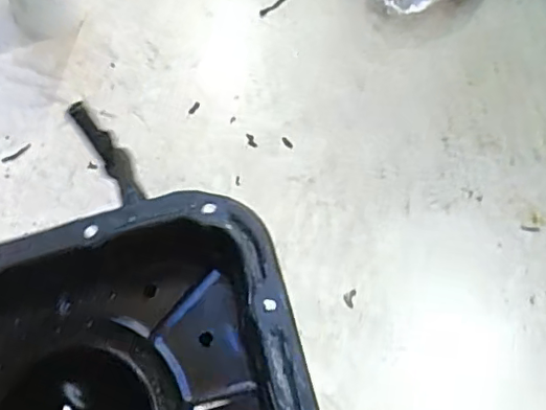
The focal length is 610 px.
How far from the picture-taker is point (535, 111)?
62.8 centimetres

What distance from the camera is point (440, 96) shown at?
615mm

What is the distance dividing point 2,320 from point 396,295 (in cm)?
29.6

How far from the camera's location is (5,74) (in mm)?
566

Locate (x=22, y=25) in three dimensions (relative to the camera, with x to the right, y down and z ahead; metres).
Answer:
(-0.254, -0.182, 0.584)

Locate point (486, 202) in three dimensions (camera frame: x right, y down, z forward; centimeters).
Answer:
(18.3, -0.4, 56.7)

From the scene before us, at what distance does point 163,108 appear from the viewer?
22.67 inches

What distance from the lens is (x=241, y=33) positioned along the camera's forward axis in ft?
2.097

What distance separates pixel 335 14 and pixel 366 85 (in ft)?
0.353

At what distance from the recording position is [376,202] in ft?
1.798

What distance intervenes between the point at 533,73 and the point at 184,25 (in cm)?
35.6

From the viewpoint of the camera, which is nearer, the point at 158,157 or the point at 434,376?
the point at 434,376

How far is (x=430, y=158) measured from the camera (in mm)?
580

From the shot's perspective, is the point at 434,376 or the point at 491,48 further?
the point at 491,48

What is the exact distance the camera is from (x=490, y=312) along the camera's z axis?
1.664 feet

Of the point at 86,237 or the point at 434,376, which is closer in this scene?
the point at 86,237

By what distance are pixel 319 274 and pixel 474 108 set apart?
24.2 centimetres

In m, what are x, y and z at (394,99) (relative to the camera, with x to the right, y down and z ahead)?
(0.115, -0.102, 0.604)

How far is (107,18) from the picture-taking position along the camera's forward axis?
2.053ft

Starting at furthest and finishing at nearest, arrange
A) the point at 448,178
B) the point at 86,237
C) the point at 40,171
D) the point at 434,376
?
the point at 448,178, the point at 40,171, the point at 434,376, the point at 86,237

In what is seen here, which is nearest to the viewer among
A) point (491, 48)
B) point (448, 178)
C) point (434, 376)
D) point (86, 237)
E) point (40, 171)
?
point (86, 237)

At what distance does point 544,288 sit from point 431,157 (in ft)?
0.459

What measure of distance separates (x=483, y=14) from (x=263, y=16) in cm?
24.1
